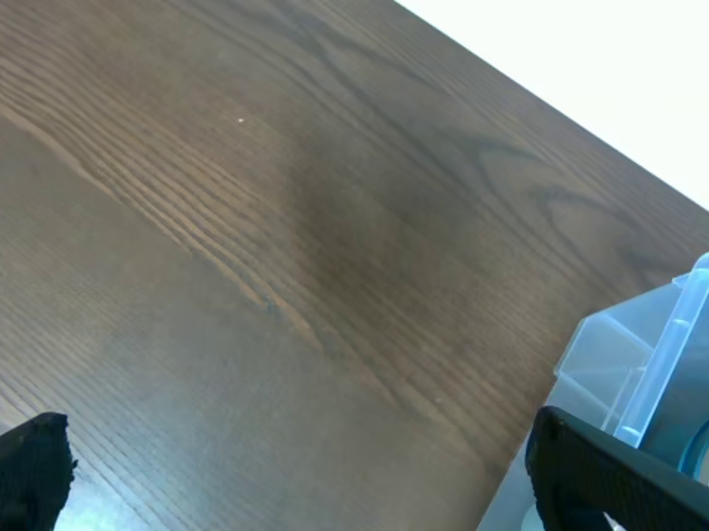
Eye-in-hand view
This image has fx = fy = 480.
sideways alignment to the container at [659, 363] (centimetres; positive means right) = 22.6
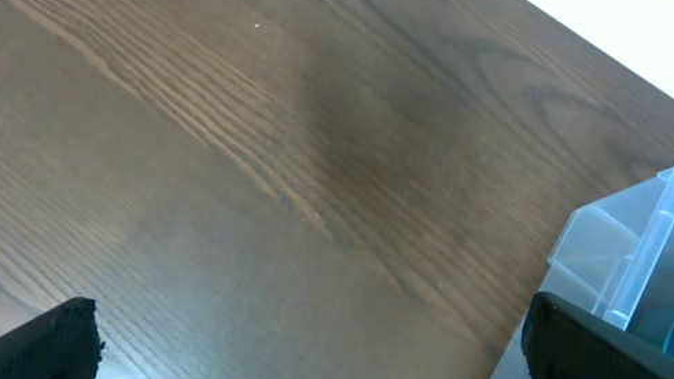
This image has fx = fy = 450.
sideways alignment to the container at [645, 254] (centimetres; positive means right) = 22.7
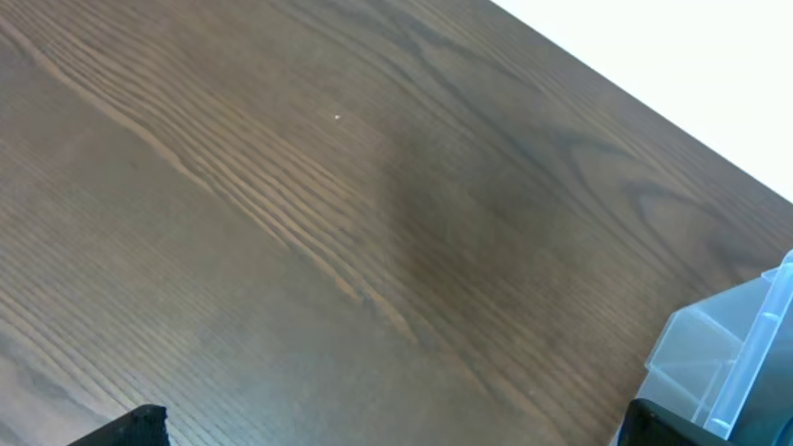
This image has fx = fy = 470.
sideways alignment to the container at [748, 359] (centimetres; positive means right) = 22.5
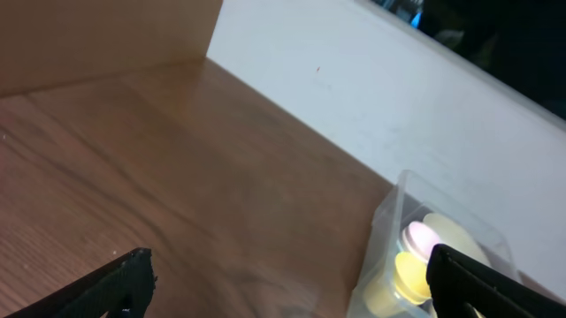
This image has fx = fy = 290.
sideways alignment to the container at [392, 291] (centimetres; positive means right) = 14.4
